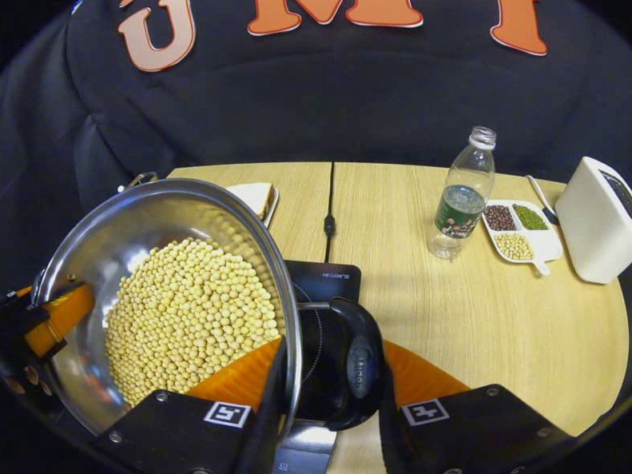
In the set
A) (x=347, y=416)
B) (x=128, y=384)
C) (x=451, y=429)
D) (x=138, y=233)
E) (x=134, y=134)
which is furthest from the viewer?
(x=134, y=134)

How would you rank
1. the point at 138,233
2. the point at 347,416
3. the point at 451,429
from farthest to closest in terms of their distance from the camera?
the point at 138,233 > the point at 347,416 > the point at 451,429

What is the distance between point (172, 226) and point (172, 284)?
0.063 meters

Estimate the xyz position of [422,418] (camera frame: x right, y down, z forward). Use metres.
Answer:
(0.035, 0.066, 0.060)

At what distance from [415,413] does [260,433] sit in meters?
0.052

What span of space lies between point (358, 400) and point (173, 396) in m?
0.080

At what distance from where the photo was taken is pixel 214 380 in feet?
0.309

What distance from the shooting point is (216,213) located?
19.6 centimetres

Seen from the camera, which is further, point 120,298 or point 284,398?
point 120,298

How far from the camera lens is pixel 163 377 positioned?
16.2 centimetres

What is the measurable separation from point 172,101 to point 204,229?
24.79 inches

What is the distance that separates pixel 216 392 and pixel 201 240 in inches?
6.68

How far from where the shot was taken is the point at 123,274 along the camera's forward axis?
22.5 cm

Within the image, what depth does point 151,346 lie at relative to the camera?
0.178m

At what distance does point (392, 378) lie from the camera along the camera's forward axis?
9.6cm

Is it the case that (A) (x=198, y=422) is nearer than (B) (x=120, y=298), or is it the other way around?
(A) (x=198, y=422)

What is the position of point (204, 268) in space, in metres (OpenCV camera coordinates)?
(-0.095, 0.030, 0.210)

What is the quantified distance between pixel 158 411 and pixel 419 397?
0.325 ft

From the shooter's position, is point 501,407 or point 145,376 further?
point 145,376

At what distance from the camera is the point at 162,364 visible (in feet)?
0.553

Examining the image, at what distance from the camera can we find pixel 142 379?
0.523ft

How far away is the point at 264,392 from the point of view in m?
0.089

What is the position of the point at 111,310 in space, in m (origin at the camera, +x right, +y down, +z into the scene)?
(-0.218, 0.085, 0.205)
